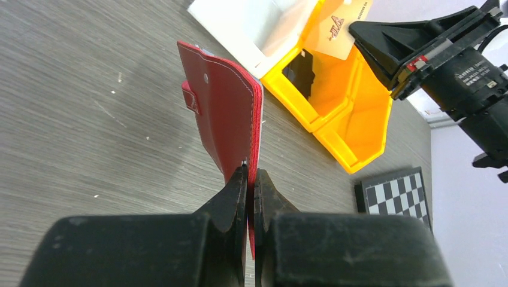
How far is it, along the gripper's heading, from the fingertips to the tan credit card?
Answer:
approx. 0.210 m
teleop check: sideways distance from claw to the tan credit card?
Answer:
right: 0.096 m
